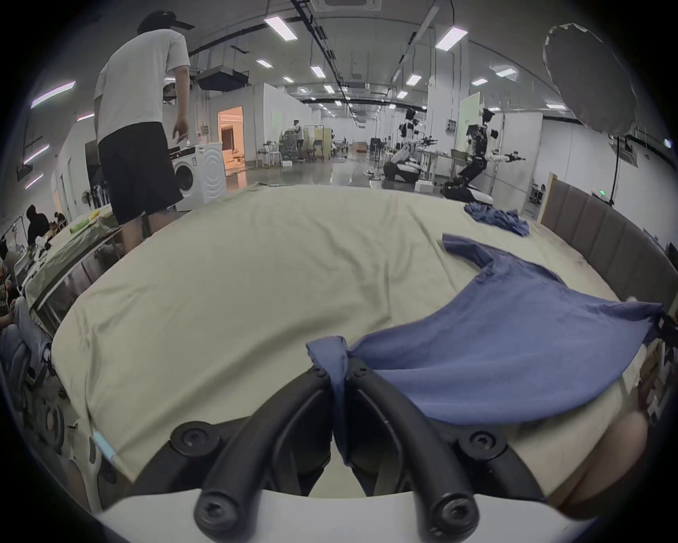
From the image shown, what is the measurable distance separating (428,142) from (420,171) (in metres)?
0.670

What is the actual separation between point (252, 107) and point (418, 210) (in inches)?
296.93

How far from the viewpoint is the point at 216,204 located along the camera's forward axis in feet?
2.399

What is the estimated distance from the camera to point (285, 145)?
5.712 metres

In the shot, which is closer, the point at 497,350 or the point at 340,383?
the point at 340,383

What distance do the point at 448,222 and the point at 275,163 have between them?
6.494 meters

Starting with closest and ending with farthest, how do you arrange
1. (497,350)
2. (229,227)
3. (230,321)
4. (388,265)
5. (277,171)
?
1. (497,350)
2. (230,321)
3. (388,265)
4. (229,227)
5. (277,171)

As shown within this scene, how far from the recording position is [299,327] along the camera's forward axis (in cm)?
24.6

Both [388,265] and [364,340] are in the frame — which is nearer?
[364,340]

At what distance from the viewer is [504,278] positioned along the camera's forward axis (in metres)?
0.316

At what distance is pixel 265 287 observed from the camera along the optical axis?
0.305 metres

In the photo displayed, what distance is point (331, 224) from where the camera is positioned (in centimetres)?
52.4

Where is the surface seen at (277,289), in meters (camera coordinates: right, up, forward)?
(-0.097, -0.027, 0.305)

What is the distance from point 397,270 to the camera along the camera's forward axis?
35.7 cm

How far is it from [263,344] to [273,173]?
5390 mm

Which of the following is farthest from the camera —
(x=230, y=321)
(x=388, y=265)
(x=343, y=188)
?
(x=343, y=188)

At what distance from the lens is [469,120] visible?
2621 millimetres

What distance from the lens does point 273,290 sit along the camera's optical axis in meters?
0.301

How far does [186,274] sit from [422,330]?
420 millimetres

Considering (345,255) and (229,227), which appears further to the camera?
(229,227)

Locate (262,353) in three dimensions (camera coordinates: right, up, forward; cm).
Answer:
(-8.8, -9.4, 21.0)

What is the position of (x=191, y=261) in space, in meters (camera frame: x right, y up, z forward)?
(-0.324, 0.024, 0.364)

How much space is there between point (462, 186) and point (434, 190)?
1145 mm
